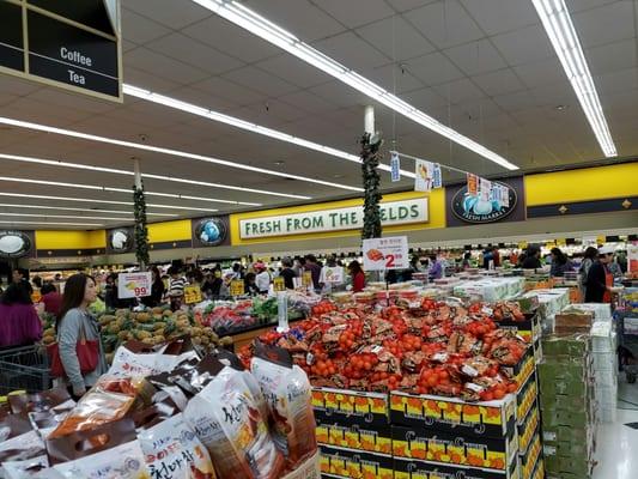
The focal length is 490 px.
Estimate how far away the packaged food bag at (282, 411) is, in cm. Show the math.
Edges: (259, 343), (301, 463)
Real size ~ 38.3 cm
Size in pixels = sqrt((301 - 259)**2 + (463 - 343)**2) = 127 px
Depth = focal length * real size / size in pixels = 490 * 38.3 / 127 = 147.8 cm
